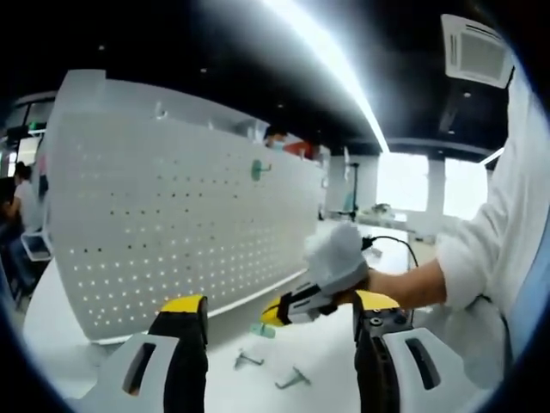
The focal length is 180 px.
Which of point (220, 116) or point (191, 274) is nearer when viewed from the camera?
point (191, 274)

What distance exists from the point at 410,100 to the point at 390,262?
10.544ft

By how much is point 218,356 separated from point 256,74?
10.324 feet

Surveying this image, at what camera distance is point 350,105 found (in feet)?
9.730

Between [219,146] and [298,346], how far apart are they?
394mm

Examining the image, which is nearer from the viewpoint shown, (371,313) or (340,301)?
(371,313)

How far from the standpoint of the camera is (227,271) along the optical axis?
1.171 feet

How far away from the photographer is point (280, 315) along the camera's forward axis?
223mm

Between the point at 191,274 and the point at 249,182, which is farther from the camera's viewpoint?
the point at 249,182

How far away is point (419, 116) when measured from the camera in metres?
2.529

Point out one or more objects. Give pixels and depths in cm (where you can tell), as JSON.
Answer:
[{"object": "white pegboard mounting plate", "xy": [172, 215], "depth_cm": 25.5}, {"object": "green hook", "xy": [262, 330]}]

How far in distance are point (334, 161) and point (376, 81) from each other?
297.2 centimetres

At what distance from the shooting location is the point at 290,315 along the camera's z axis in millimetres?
210

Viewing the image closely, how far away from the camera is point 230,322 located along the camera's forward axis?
1.051ft

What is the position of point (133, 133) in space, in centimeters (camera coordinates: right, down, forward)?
(-20.6, -10.9, 18.2)

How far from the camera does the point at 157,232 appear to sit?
237 mm

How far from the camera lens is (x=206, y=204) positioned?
304mm

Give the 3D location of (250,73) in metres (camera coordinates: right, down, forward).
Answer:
(-0.428, -2.137, 2.244)
